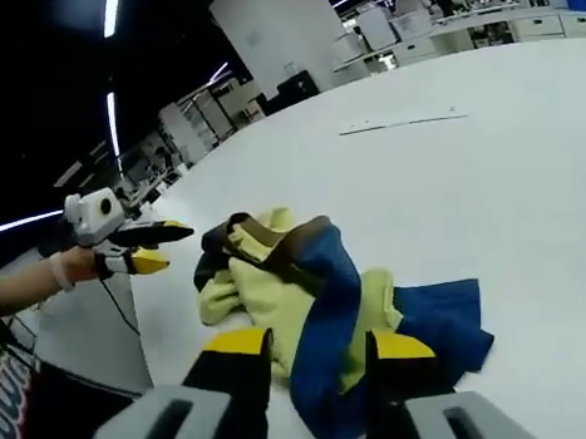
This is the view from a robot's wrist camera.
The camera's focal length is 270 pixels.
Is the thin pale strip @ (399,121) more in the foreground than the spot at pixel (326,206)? No
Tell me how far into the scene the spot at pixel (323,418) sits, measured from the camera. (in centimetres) Around 11 cm
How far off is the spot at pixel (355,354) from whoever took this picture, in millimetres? Around 134 mm
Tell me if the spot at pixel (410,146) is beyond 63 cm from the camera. No
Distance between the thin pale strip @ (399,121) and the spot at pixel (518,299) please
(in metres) Around 0.41 m
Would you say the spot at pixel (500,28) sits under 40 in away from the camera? No
